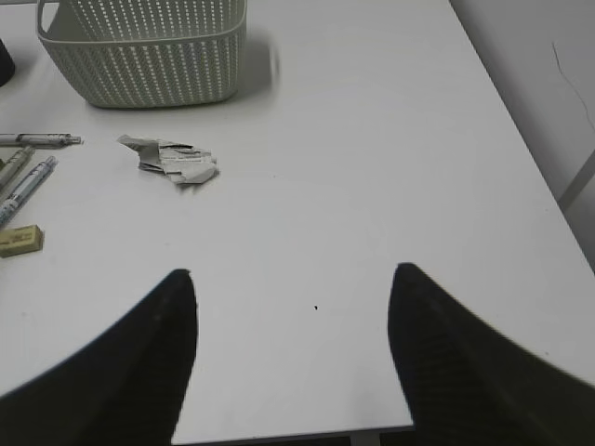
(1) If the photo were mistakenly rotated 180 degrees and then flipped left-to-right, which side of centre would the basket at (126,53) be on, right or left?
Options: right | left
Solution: left
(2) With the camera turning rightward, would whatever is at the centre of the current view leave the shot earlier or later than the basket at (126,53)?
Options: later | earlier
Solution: later
